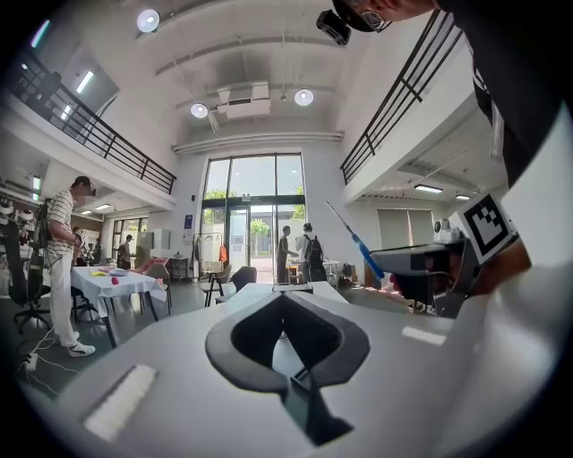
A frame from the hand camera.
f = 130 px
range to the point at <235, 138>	164 in.
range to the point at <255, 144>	180 in.
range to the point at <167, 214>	160 in.
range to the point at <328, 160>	179 in.
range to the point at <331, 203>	170 in.
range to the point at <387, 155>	82 in.
